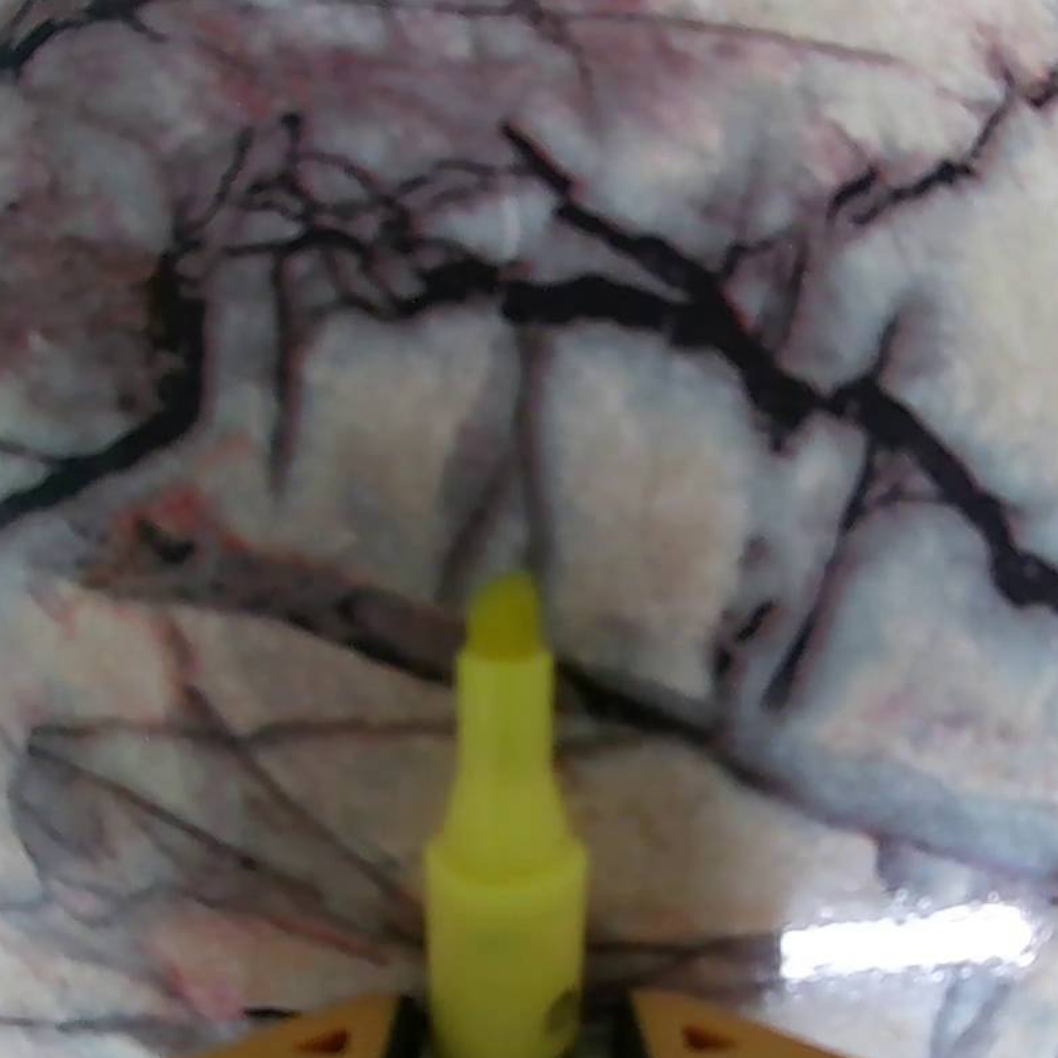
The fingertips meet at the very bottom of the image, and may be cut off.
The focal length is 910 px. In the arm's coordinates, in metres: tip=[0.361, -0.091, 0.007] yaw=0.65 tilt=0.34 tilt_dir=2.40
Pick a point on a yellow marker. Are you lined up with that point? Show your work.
Yellow marker: at (503, 860)
Going straight down, the gripper lands at: (470, 997)
Gap right in the image: about 0.004 m
Gap up in the image: about 0.023 m
Image right, in the arm's axes = (cos(yaw), sin(yaw)) = (cos(0.65), sin(0.65)) = (0.796, 0.605)
Image up, in the arm's axes = (-sin(yaw), cos(yaw)) = (-0.605, 0.796)
Move = gap right * image right + gap up * image up = 0.004 * (0.796, 0.605) + 0.023 * (-0.605, 0.796) = (-0.011, 0.021) m
Goal = tip + move = (0.361, -0.091) + (-0.011, 0.021) = (0.350, -0.070) m
Length of the move = sqrt((-0.011)^2 + 0.021^2) = 0.024 m
Lined up (within 0.02 m)? 0.024 >= 0.02, so no
